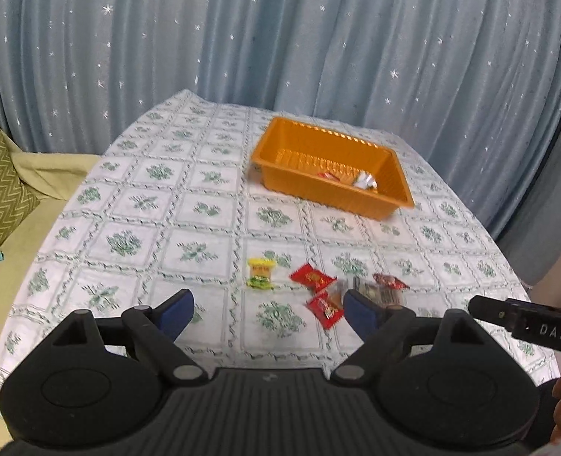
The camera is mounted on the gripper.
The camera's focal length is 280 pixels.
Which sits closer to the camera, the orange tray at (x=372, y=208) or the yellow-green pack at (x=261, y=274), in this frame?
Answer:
the yellow-green pack
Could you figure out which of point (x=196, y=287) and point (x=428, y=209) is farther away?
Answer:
point (x=428, y=209)
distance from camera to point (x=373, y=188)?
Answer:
53.4 cm
